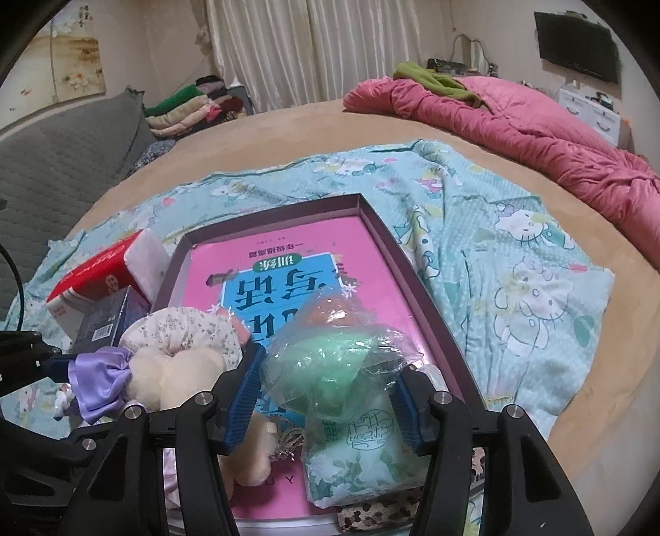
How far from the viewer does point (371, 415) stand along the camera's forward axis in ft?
0.346

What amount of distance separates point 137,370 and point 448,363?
0.184 m

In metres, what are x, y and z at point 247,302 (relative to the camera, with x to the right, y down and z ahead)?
(-0.071, 0.018, 0.223)

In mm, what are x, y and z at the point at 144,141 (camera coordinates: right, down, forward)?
(-1198, -932, 1169)

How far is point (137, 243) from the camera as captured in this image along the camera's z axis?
0.642 feet

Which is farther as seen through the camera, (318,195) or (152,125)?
(152,125)

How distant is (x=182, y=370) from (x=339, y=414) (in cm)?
8.3

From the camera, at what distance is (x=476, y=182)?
0.326 metres

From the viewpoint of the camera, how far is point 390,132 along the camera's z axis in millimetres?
604

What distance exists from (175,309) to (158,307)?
0.059m

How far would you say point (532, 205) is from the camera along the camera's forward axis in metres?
0.265

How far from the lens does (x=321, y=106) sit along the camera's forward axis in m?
1.164

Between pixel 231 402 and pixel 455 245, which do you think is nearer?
pixel 231 402

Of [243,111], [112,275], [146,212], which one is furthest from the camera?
[243,111]

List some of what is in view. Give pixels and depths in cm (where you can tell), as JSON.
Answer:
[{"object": "tissue pack", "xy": [363, 458], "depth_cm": 8.7}, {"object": "purple bow", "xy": [100, 382]}, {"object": "shallow box", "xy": [406, 270], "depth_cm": 19.9}]

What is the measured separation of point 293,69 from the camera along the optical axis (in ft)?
6.285

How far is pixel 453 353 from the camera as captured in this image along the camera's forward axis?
14.1cm

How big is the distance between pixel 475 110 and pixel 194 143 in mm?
1208
